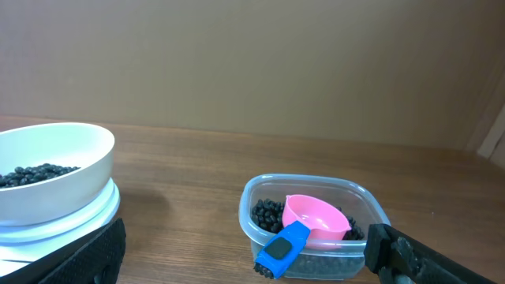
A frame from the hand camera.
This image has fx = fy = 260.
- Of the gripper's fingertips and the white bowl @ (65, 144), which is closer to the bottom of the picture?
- the gripper's fingertips
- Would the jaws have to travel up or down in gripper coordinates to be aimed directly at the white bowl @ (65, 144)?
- down
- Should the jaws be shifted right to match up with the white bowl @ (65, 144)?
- no
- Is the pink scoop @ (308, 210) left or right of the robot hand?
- right
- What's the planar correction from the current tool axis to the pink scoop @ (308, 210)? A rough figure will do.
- right by 0.07 meters and down by 0.14 meters
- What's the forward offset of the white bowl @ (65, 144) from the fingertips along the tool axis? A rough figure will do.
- 0.26 meters
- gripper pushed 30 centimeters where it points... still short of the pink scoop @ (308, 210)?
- no
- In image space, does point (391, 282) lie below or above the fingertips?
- below
